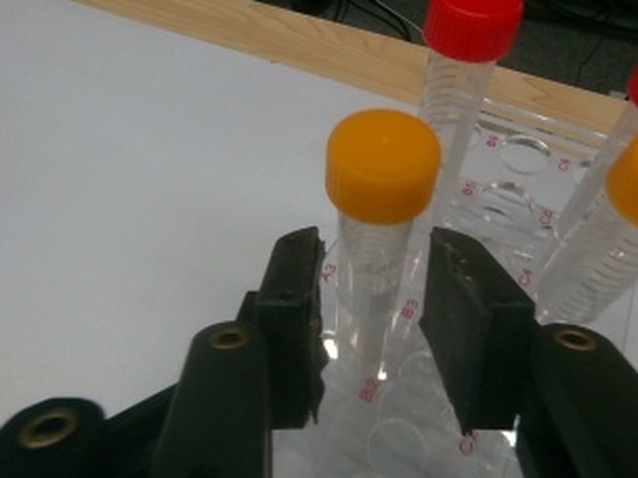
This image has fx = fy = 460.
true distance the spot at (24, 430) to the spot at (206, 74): 28.3 centimetres
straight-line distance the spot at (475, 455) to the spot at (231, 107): 22.8 centimetres
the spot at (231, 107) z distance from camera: 28.2 centimetres
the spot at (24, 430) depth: 5.6 centimetres
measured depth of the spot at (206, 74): 30.3 centimetres
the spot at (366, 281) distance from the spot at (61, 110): 27.4 centimetres
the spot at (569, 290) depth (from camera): 11.3 centimetres
